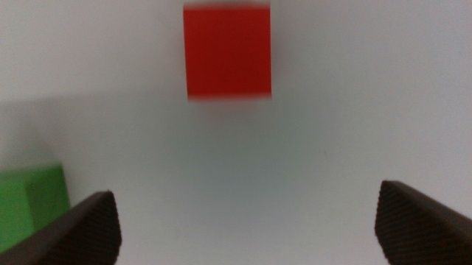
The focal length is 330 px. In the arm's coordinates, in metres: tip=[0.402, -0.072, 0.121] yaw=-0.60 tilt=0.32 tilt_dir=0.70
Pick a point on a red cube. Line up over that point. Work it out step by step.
Red cube: at (226, 28)
Going straight down, the gripper lands at: (229, 169)
Error right in the image ≈ -0.004 m
Error up in the image ≈ 0.088 m
Image right, in the arm's axes = (cos(yaw), sin(yaw)) = (cos(-0.60), sin(-0.60)) = (0.825, -0.565)
Image up, in the arm's axes = (-sin(yaw), cos(yaw)) = (0.565, 0.825)
Move = error right * image right + error up * image up = -0.004 * (0.825, -0.565) + 0.088 * (0.565, 0.825) = (0.046, 0.075) m
Target = tip + move = (0.402, -0.072) + (0.046, 0.075) = (0.448, 0.003) m
Length of the move = sqrt(0.046^2 + 0.075^2) = 0.088 m
Lined up before the move (within 0.02 m)? 0.088 >= 0.02, so no
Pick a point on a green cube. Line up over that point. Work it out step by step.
Green cube: at (35, 202)
Going straight down, the gripper lands at: (229, 169)
Error right in the image ≈ -0.118 m
Error up in the image ≈ -0.012 m
Image right, in the arm's axes = (cos(yaw), sin(yaw)) = (cos(-0.60), sin(-0.60)) = (0.825, -0.565)
Image up, in the arm's axes = (-sin(yaw), cos(yaw)) = (0.565, 0.825)
Move = error right * image right + error up * image up = -0.118 * (0.825, -0.565) + (-0.012) * (0.565, 0.825) = (-0.104, 0.057) m
Target = tip + move = (0.402, -0.072) + (-0.104, 0.057) = (0.298, -0.015) m
Length of the move = sqrt((-0.104)^2 + 0.057^2) = 0.119 m
Lined up before the move (within 0.02 m)? 0.119 >= 0.02, so no
